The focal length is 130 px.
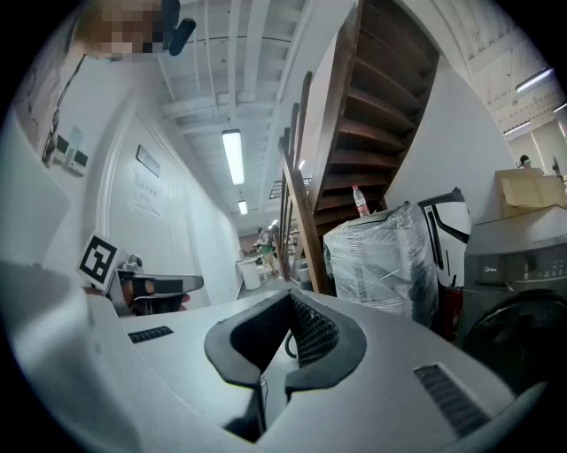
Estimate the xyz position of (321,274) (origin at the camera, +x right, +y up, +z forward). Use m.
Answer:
(0.345, -0.533, 1.386)

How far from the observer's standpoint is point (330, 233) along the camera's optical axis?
1004 mm

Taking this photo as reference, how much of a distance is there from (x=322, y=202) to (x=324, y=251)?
1.938 feet

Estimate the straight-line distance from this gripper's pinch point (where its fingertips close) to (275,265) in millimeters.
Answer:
4195

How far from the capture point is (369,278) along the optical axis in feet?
2.239

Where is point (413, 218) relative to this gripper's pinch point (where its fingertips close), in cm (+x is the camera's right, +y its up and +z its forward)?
(67.8, 9.5, 46.5)

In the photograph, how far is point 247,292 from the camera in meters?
2.959

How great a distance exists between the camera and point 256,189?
3.516 metres

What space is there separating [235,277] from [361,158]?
3.368 m

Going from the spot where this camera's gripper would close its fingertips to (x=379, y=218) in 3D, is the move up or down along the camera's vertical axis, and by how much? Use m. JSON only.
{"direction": "up", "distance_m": 0.096}

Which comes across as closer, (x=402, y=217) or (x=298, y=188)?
(x=402, y=217)

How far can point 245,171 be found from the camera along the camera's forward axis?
8.399 feet

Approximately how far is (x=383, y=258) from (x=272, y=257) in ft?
12.229

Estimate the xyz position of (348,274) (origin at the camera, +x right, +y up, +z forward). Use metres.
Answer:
(0.402, -0.333, 0.838)

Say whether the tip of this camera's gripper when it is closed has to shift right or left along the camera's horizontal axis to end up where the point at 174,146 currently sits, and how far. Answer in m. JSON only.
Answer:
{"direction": "left", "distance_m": 1.219}

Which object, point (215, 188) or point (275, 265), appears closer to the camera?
point (215, 188)

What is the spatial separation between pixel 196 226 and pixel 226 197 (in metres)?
2.225

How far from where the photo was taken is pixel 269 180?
2.977 meters

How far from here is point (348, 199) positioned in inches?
62.35

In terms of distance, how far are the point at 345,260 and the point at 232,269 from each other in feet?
9.511

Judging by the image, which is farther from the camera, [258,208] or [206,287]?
[258,208]

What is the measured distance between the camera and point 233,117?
3.509 feet

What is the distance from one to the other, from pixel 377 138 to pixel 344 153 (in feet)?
1.245

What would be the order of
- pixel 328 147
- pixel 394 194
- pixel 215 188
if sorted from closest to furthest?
1. pixel 328 147
2. pixel 394 194
3. pixel 215 188

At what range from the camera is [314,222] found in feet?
4.794

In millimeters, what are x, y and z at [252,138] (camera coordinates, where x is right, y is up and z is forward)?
(-545, 1308, 1751)

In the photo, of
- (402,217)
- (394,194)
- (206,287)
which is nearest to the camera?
(402,217)
